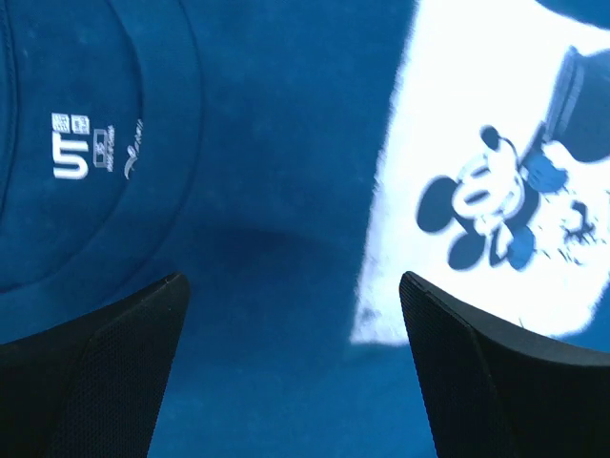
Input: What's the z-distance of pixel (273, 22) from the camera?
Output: 144 millimetres or so.
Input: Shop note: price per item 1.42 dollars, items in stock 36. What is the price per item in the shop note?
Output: The price per item is 1.42 dollars.
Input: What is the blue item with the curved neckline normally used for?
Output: Wearing on the body
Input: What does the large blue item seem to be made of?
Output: It seems to be made of soft fabric.
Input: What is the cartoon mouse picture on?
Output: A white area on the blue item
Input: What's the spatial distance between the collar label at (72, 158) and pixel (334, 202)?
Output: It's about 105 millimetres.
